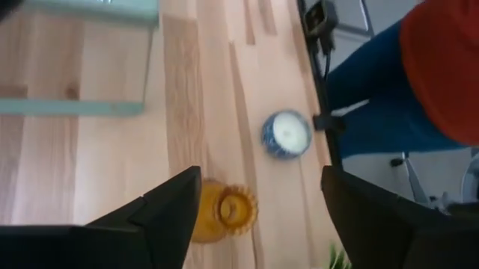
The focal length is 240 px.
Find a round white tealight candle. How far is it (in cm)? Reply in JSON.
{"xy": [290, 130], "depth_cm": 33.5}
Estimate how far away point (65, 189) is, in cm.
23.9
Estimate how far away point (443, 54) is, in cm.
47.4
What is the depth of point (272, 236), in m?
0.31
